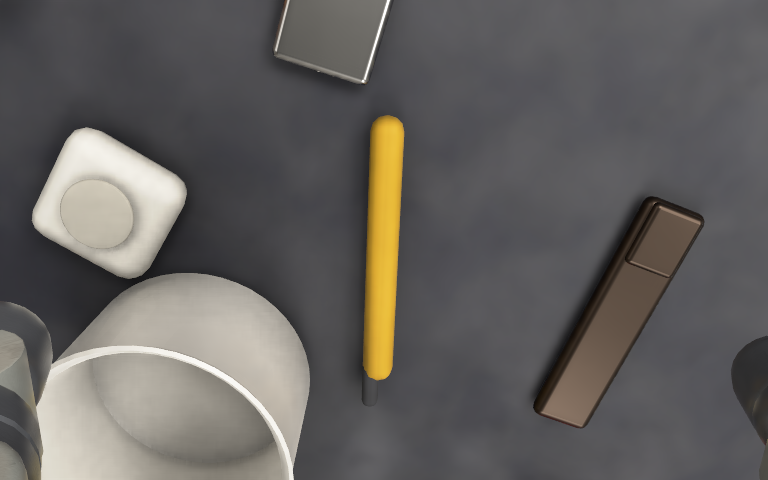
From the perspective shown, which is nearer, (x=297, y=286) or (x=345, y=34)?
(x=345, y=34)

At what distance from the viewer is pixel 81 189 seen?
24.8cm

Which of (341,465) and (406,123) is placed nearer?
(406,123)

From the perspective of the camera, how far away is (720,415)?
0.999ft

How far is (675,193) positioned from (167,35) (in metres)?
0.21

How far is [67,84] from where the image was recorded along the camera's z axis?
25.7 cm

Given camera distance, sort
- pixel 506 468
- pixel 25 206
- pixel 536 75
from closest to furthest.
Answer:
pixel 536 75
pixel 25 206
pixel 506 468

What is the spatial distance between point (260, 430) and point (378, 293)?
94mm

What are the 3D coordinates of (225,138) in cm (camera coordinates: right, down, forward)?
(-6.3, -4.0, 26.3)

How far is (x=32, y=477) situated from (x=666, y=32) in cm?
24.4

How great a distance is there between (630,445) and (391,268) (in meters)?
0.15

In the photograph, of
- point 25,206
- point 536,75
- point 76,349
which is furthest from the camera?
point 25,206

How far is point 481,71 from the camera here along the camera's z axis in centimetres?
25.3

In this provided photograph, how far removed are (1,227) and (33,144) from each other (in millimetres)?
41

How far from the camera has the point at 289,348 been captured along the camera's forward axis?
0.27m

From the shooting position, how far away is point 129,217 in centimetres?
25.2

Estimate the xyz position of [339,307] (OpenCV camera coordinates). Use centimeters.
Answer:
(-1.9, 2.9, 28.8)

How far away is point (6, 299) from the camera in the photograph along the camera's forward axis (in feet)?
0.95

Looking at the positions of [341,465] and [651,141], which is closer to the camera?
[651,141]

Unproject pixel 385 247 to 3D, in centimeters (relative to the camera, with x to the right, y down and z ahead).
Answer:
(0.1, 0.3, 26.3)

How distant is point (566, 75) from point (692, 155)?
2.42 inches

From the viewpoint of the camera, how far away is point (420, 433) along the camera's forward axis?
31.0 centimetres

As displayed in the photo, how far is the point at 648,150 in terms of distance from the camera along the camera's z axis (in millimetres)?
263
